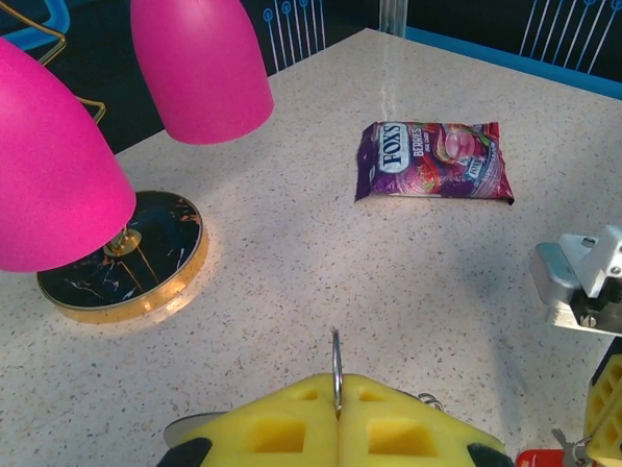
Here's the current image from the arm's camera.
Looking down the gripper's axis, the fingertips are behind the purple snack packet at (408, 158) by 36.5 cm.
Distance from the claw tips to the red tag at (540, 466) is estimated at 22.7 cm.
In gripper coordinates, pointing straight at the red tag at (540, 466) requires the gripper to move down.
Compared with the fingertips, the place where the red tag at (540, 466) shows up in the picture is lower.
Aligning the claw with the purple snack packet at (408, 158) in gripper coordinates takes 7.3 cm right and 3.8 cm down.
